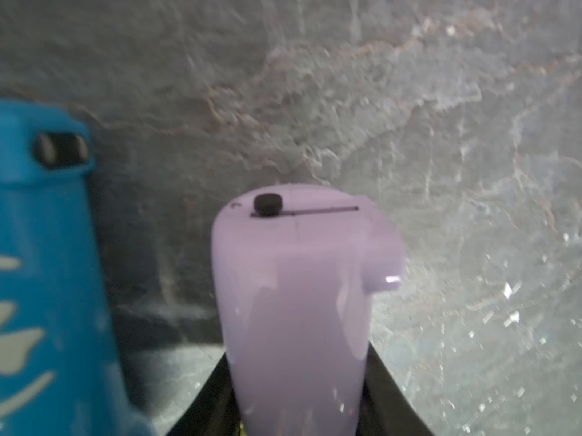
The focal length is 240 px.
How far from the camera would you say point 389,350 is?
12.3 cm

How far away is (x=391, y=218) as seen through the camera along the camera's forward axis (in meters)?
0.095

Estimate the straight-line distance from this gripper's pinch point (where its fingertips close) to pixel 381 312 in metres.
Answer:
0.041

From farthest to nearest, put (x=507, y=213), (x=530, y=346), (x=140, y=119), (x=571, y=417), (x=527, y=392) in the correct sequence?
(x=571, y=417)
(x=527, y=392)
(x=530, y=346)
(x=507, y=213)
(x=140, y=119)

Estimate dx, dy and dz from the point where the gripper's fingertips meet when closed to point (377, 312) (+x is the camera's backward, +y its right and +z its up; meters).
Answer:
(-0.014, 0.036, 0.007)

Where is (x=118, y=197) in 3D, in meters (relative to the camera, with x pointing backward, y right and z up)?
(-0.070, -0.048, 0.006)

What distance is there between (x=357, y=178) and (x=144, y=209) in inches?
2.70

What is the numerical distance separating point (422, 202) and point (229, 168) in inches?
2.95

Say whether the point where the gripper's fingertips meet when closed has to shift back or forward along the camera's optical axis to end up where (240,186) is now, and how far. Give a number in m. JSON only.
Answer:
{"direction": "back", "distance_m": 0.020}

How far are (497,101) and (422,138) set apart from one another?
34mm

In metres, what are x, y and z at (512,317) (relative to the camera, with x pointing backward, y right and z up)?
(-0.141, 0.130, -0.055)

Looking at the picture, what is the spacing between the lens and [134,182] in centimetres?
7.0

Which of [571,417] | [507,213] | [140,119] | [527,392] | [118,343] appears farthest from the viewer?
[571,417]

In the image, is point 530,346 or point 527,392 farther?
point 527,392

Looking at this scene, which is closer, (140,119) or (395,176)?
(140,119)

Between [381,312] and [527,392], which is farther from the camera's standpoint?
[527,392]

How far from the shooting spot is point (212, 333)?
0.094 meters

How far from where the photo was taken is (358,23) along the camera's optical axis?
6.8cm

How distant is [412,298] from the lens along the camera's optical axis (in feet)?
0.374

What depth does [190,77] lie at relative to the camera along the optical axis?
0.064 m

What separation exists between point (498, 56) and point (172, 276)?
13.4 cm

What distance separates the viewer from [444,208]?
0.328ft

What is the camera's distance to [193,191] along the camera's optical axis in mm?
74

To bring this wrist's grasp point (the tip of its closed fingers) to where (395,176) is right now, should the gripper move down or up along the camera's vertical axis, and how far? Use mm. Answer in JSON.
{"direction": "up", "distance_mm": 61}

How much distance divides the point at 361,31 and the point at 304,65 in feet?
0.064

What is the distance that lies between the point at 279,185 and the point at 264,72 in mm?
31

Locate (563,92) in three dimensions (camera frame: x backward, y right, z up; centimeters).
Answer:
(-9.4, 11.2, 4.8)
